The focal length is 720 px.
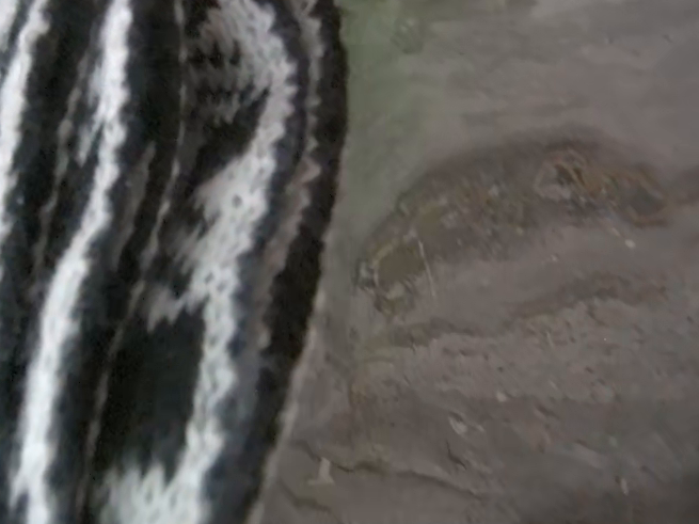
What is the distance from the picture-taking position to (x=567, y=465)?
11.89 inches

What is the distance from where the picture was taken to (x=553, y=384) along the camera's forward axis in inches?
12.29

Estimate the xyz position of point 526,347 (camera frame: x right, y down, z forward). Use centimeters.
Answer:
(6.3, 3.1, 32.0)

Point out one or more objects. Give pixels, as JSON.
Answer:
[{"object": "scarf", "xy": [118, 265]}]

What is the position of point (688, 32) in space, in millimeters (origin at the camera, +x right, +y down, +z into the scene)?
(123, -84, 332)

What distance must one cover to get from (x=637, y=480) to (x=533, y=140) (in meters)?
0.13

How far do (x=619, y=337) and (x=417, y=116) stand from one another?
0.422 ft

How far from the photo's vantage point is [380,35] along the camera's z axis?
1.306 feet

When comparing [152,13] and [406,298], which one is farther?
[406,298]

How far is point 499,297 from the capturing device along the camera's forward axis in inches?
13.02

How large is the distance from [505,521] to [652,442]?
5.6 cm

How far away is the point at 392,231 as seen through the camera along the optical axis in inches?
14.22

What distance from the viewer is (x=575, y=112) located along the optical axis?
34.2cm

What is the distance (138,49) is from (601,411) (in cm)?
26.6

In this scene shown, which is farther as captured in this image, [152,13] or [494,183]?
[494,183]

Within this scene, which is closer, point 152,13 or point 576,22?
point 152,13

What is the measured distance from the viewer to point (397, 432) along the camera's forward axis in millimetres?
331

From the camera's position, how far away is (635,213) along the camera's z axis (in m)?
0.32
